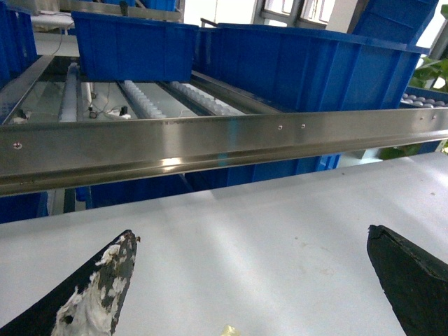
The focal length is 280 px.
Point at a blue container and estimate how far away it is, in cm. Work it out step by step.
Pixel: (122, 48)
Edge pixels: (78, 45), (192, 57)
Apparent size = sqrt((192 - 78)**2 + (57 - 45)**2) = 115 px
True size ~ 31.7 cm
Depth = focal length * true size / apparent size = 280 * 31.7 / 115 = 77.2 cm
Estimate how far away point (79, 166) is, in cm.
40.9
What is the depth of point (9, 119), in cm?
39.4
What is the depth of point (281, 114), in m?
0.53
